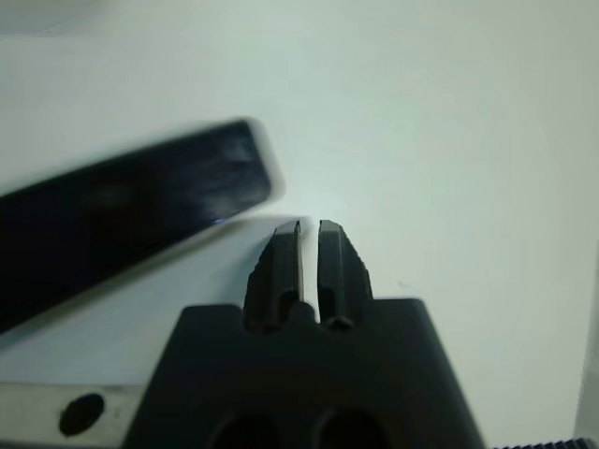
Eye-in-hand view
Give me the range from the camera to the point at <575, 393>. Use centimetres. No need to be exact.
38 cm

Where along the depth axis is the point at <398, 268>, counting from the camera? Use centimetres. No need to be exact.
15 cm

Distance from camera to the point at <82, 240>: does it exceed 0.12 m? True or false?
false

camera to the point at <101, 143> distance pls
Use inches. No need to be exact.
3 in

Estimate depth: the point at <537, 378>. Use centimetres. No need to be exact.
28 cm

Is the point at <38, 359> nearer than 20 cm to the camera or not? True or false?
true

